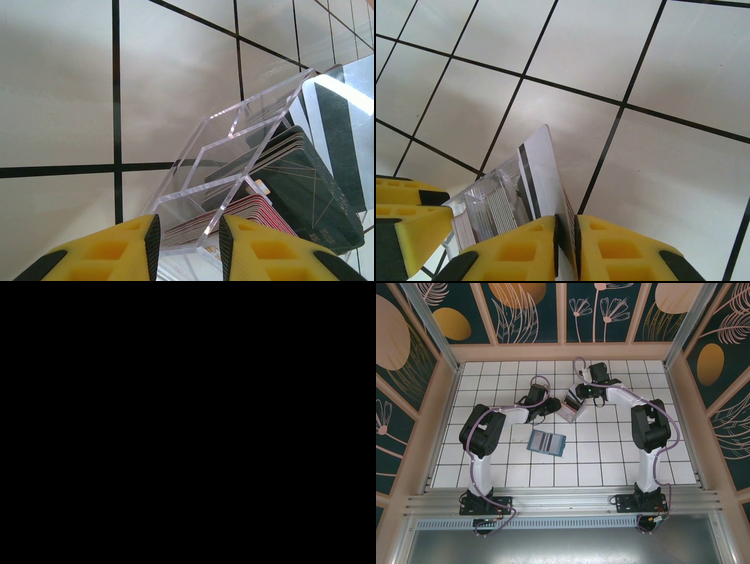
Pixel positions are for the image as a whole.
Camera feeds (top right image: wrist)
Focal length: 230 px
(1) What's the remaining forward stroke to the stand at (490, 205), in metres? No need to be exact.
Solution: 0.04 metres
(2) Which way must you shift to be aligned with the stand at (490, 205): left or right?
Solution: left
